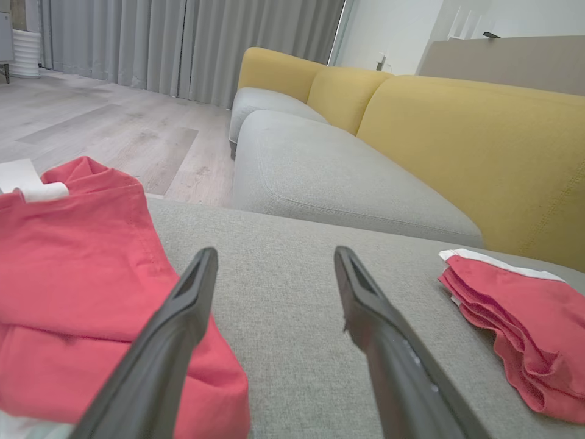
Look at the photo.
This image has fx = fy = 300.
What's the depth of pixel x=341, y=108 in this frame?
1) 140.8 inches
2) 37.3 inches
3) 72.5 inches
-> 3)
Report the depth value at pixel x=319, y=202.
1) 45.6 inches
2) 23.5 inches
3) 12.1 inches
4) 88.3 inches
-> 2)
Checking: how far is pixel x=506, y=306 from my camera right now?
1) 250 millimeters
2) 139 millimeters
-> 1)
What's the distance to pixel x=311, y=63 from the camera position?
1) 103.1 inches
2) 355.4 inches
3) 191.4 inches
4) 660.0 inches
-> 1)
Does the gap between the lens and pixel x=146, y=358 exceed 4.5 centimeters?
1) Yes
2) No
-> 1)
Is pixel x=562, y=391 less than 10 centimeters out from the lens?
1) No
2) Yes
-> 1)
